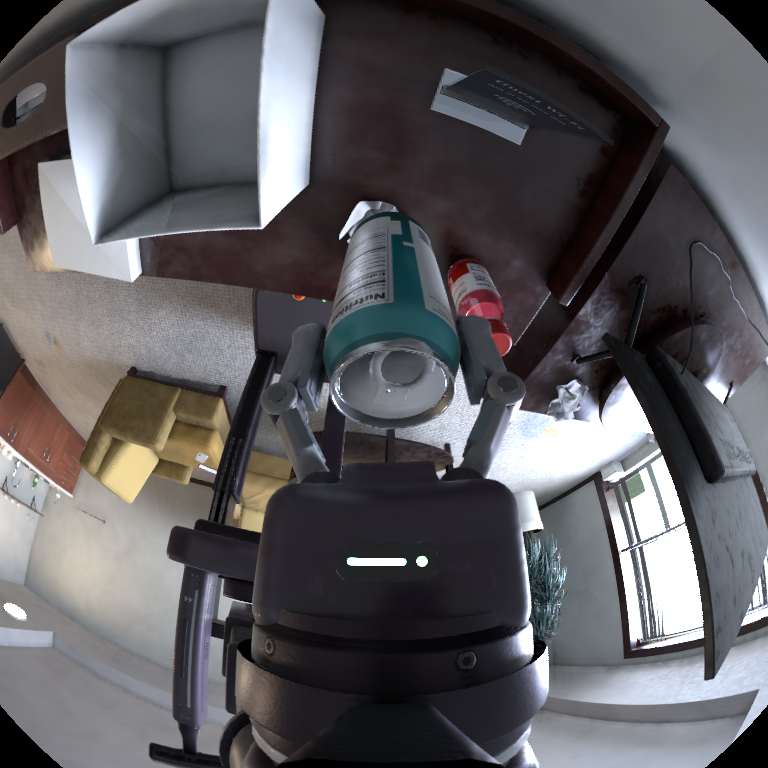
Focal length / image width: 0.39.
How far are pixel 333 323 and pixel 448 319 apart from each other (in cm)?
4.1

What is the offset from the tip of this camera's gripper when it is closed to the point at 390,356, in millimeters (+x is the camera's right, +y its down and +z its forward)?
(-1, 8, -25)

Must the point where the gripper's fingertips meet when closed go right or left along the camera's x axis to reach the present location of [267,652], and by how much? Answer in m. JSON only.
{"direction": "left", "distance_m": 0.023}

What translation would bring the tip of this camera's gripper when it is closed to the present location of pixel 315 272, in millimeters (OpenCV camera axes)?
(-99, -140, 278)

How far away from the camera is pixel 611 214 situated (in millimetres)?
256

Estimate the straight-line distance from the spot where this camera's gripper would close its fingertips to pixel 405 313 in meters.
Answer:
0.026

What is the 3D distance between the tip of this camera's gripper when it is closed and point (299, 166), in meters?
0.256

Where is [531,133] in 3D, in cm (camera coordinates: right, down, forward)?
(17.1, -29.1, 23.5)

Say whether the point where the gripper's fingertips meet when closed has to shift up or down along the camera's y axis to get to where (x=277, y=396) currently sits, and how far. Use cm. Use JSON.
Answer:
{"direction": "down", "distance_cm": 2.0}

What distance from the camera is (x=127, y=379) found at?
5.311 feet

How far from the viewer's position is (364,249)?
0.131 metres

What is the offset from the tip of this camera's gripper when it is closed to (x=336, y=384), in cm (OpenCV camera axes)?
(-2.0, 1.7, -1.1)

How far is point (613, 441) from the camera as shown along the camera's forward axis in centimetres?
251.3

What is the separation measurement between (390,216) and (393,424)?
11.9cm

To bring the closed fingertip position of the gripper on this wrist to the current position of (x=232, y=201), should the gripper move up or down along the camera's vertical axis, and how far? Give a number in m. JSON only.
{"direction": "up", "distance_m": 0.166}

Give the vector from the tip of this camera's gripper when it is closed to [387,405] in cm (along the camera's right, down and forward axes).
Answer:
(-0.2, 2.4, -0.6)

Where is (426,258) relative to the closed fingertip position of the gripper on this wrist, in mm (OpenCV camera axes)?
(17, -41, 11)

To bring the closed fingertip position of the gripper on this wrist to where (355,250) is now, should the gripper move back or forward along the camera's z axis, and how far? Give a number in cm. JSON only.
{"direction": "forward", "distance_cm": 1.9}

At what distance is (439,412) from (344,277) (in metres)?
0.070

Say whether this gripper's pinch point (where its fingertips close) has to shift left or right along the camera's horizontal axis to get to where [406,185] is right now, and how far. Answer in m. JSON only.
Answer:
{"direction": "right", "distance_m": 0.024}
